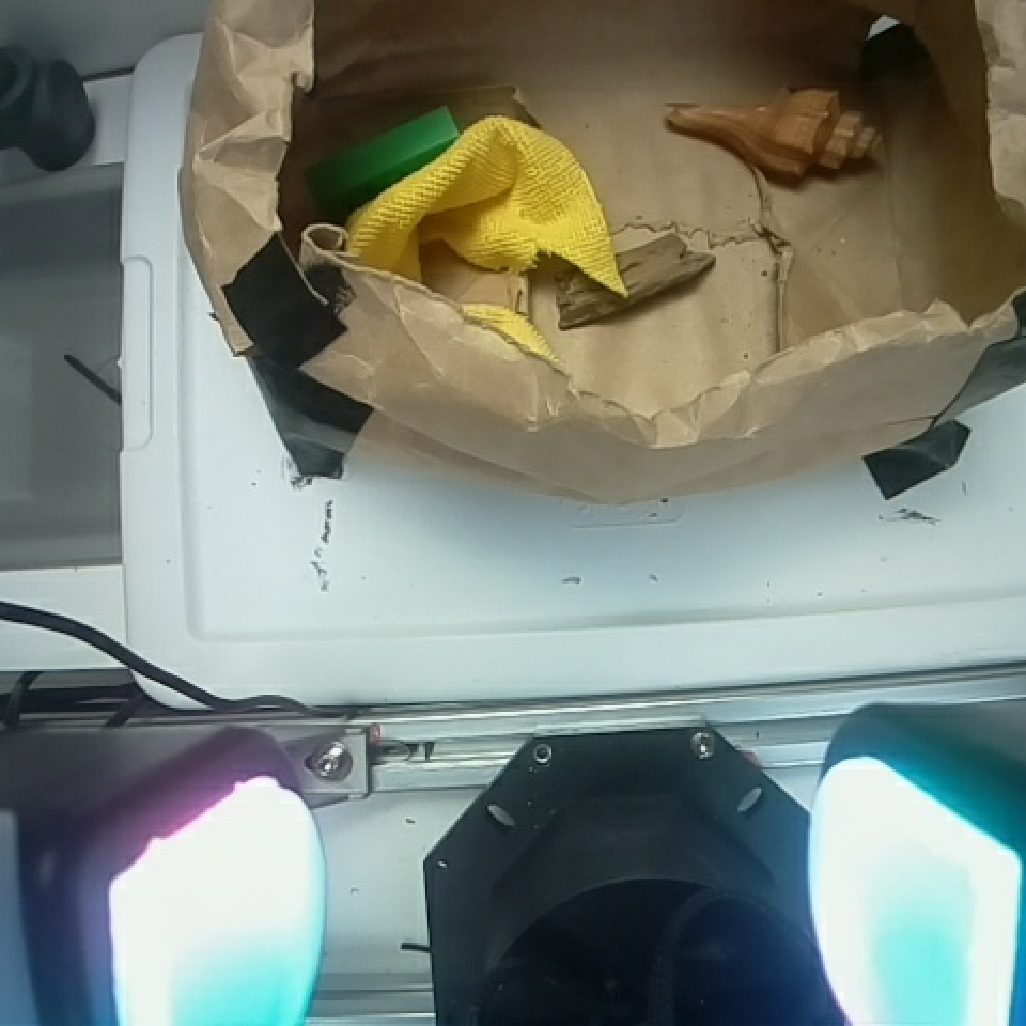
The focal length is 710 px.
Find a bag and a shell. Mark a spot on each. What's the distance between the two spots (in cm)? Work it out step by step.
Bag: pixel (700, 417), depth ≈ 15.6 cm
Shell: pixel (787, 135), depth ≈ 27.2 cm
Difference in the image plane ≈ 14.6 cm
Depth difference = 27.2 - 15.6 = 11.6 cm
Distance = sqrt(difference in the image plane^2 + depth difference^2) = sqrt(14.6^2 + 11.6^2) = 18.6 cm
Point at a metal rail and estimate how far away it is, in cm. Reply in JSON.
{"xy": [742, 719], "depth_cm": 27.7}
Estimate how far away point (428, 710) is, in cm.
28.2
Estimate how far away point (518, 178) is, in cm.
26.6
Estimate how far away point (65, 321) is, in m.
0.375
